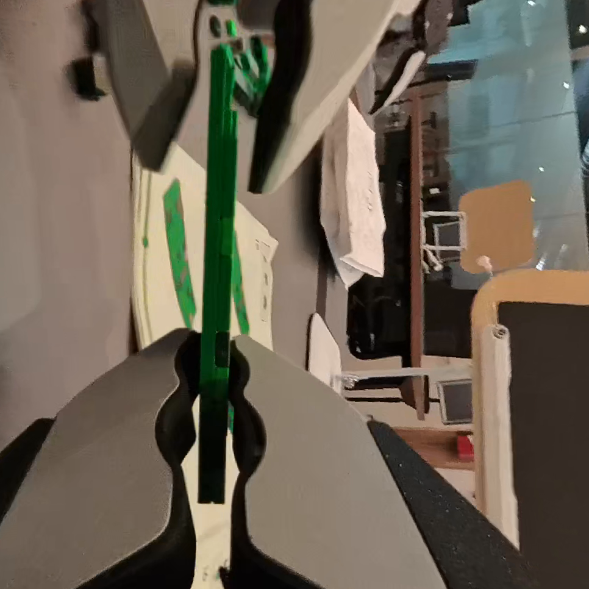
Estimate depth: the open instruction booklet located at <252, 252>. A rough figure will do. Approximately 33 cm.
Estimate depth: the thin green plate assembly located at <216, 246>. A rough figure will do. Approximately 11 cm.
Estimate depth: point <301, 451>. A rough figure will do. Approximately 8 cm.
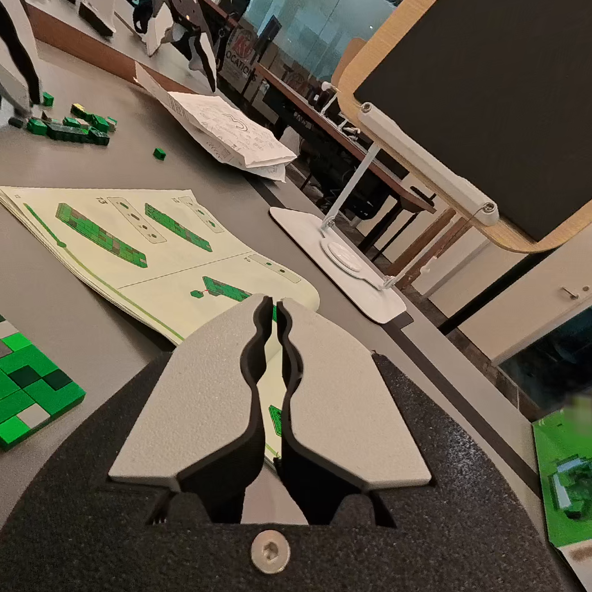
Estimate depth: point <109, 208>. A rough figure will do. Approximately 25 cm.
Estimate depth: the open instruction booklet located at <144, 246>. A rough figure will do. Approximately 24 cm.
Estimate depth: the green box located at <582, 480>. A rough figure will do. Approximately 32 cm.
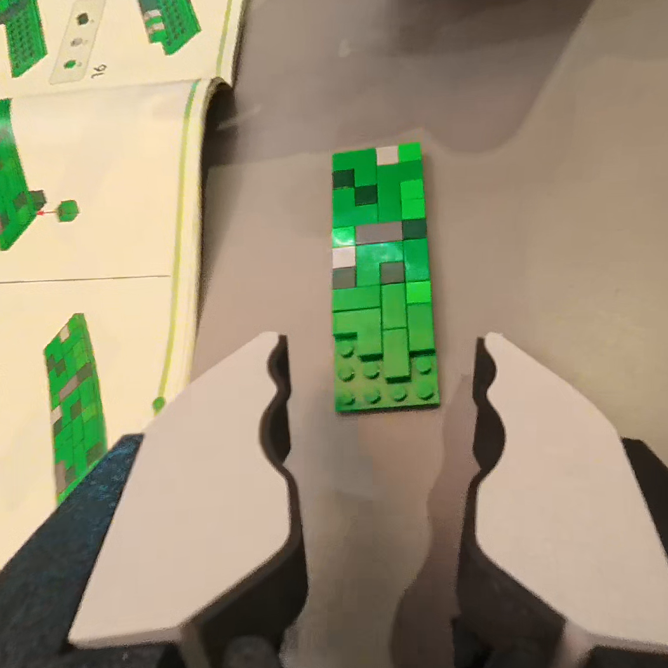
Estimate depth: the booklet located at <33, 160>. A rough figure will do. Approximately 21 cm.
Estimate depth: the long green lego plate located at <382, 279>. A rough figure will do. Approximately 17 cm.
Estimate depth: point <7, 411>. A rough figure will do. Approximately 18 cm.
